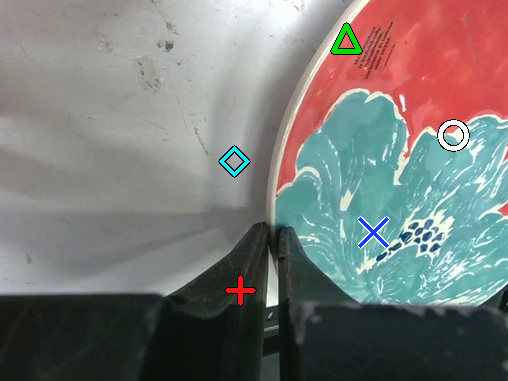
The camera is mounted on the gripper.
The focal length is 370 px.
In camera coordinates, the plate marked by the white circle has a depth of 17.3 centimeters.
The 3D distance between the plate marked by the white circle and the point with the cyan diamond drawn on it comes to 11.2 centimeters.
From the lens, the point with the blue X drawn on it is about 18.2 centimeters away.
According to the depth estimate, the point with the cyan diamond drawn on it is 14.5 centimeters from the camera.
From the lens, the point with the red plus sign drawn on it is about 8.1 centimeters away.
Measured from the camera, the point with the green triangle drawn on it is 12.6 centimeters away.
